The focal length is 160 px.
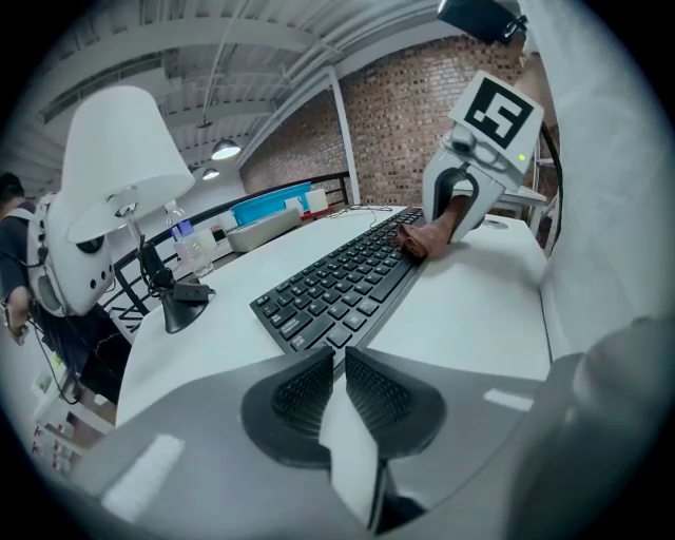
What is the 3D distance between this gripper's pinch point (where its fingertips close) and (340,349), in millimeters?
10

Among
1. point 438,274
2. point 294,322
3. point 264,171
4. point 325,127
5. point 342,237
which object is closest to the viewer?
point 294,322

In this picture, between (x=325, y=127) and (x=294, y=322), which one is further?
(x=325, y=127)

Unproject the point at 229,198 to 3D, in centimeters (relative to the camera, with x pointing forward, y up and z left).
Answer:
(437.5, 232.2, 354.6)

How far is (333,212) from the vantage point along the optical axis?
0.652 meters

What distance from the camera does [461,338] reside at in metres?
0.106

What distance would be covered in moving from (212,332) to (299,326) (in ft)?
0.456

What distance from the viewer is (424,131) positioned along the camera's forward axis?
48.93 inches

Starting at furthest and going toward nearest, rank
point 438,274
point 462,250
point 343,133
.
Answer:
point 343,133 → point 462,250 → point 438,274

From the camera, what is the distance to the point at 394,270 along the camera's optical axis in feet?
0.586

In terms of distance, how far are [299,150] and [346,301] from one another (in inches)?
136.02

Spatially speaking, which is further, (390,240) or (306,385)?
(390,240)

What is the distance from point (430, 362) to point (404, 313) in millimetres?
52

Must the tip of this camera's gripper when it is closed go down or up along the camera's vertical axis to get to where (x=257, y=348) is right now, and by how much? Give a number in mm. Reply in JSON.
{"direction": "down", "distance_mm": 26}

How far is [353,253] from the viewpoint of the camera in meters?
0.224

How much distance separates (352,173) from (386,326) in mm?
2372

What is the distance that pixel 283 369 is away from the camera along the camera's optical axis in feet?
0.227

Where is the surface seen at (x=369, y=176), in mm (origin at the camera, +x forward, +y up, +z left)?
(1967, 1267, -431)

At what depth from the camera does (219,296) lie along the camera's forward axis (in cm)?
24.4

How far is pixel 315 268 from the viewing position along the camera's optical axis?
21.3 centimetres

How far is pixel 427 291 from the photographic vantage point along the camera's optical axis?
0.161 metres

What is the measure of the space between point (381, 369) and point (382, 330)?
0.068 metres

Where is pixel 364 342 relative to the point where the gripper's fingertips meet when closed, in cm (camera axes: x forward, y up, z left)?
(1.2, -0.6, -1.3)

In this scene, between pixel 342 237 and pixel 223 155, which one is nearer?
pixel 342 237

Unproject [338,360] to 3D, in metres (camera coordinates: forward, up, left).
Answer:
(0.111, -0.069, 0.000)

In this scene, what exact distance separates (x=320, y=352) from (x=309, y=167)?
128.02 inches

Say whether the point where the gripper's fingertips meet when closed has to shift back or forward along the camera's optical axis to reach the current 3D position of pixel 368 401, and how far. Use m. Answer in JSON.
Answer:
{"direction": "back", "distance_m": 0.034}
